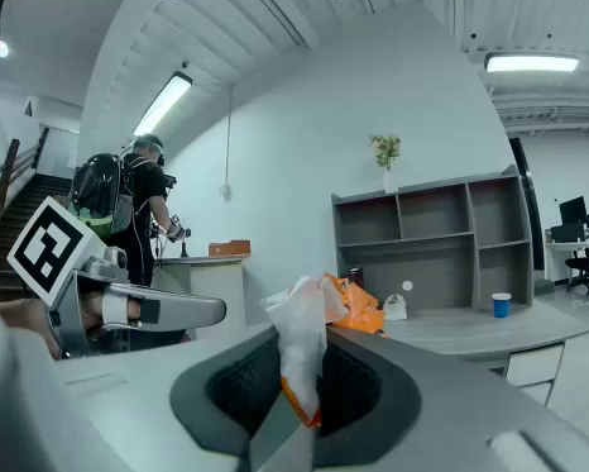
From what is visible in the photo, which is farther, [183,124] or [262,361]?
[183,124]

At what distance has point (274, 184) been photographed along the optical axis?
1.318 metres

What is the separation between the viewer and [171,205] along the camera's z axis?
2226mm

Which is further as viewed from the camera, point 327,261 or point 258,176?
point 258,176

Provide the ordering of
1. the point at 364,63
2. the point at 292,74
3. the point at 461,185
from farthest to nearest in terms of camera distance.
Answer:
the point at 292,74 → the point at 364,63 → the point at 461,185

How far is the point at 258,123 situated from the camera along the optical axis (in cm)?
145.7

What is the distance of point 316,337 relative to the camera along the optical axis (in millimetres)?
87

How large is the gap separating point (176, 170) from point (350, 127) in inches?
88.38

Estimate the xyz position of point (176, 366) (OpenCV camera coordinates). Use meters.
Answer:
(-0.042, 0.045, 0.054)

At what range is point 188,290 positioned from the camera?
0.931 m

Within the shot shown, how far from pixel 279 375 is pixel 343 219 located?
99.1 centimetres

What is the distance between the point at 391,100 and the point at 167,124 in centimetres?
271.3

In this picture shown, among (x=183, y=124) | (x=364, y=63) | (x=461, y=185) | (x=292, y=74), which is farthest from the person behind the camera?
(x=183, y=124)

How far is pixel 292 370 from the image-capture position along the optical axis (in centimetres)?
8.8

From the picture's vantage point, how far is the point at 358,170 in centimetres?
100.5

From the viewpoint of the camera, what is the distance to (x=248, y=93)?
5.170 feet

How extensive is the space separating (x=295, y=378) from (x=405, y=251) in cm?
93.2

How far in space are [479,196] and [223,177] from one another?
5.989ft

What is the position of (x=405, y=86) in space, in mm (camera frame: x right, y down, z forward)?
(642, -882, 848)

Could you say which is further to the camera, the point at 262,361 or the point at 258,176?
the point at 258,176

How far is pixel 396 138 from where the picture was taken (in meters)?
0.744

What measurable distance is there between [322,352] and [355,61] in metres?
1.632

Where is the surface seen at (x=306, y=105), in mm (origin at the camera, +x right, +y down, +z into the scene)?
(80, -938, 1214)
